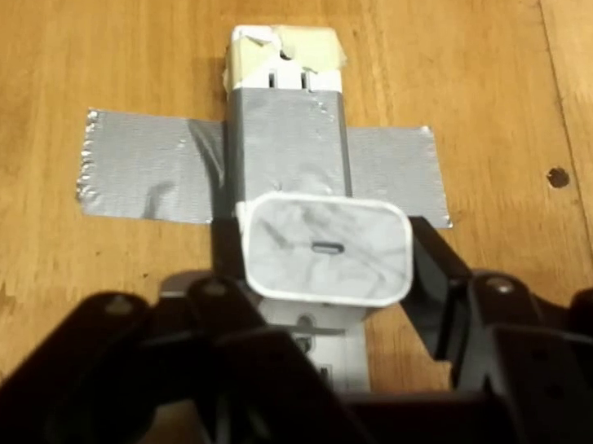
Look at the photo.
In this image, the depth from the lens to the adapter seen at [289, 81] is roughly 24.4 cm.
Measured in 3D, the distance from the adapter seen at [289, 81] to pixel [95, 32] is 9.7 cm.
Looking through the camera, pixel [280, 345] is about 9.7 cm away.
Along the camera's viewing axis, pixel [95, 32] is 26.9 cm out.
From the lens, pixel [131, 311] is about 11.1 cm away.
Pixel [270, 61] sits 24.5 cm from the camera.
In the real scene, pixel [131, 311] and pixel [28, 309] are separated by 13.1 cm, point to point.
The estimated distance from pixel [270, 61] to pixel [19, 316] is 14.2 cm.
